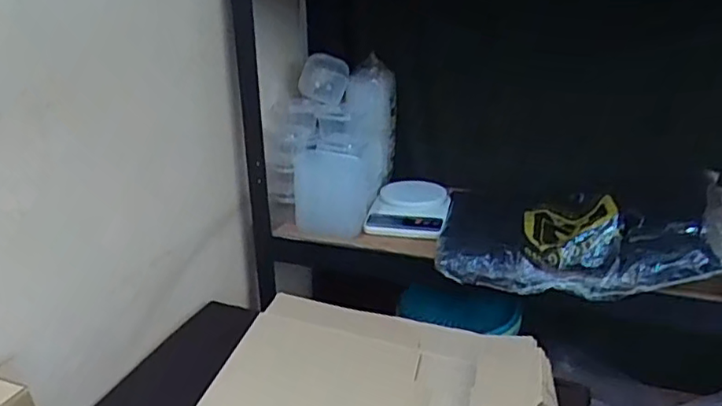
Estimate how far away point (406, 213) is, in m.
1.05
